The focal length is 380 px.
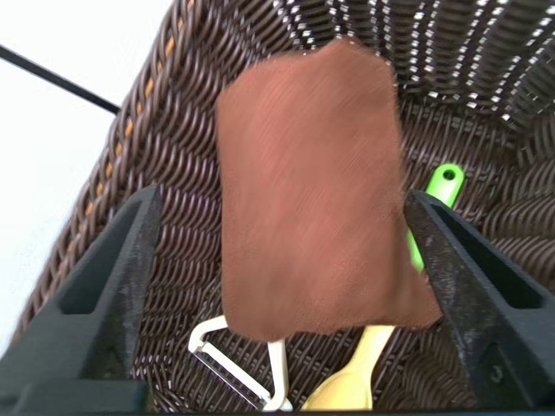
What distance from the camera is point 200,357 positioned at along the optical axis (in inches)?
9.64

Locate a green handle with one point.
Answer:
[440, 188]

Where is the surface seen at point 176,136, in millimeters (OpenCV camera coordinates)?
(-51, -36, 187)

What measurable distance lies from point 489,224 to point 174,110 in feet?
0.534

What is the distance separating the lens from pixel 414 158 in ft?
0.704

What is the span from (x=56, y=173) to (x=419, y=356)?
192 millimetres

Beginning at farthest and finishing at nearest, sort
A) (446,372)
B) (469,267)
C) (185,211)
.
(185,211) → (446,372) → (469,267)

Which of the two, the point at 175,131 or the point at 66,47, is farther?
the point at 175,131

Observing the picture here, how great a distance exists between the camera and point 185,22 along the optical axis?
0.542 ft

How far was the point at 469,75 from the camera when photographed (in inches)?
7.44

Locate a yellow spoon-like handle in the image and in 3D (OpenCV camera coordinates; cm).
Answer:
(351, 382), at (3.7, 8.8, 19.0)

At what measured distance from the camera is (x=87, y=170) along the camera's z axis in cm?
17.1

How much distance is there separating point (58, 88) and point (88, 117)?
18 millimetres

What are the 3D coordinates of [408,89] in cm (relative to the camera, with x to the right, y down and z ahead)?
(7.4, -6.7, 21.7)

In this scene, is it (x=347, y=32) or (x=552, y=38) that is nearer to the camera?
(x=552, y=38)

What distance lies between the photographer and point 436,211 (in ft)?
0.394

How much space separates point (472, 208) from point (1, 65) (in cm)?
21.5

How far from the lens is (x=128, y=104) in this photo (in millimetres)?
168

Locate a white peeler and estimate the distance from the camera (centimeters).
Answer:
(246,372), 23.2 centimeters

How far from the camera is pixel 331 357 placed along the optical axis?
0.216 metres
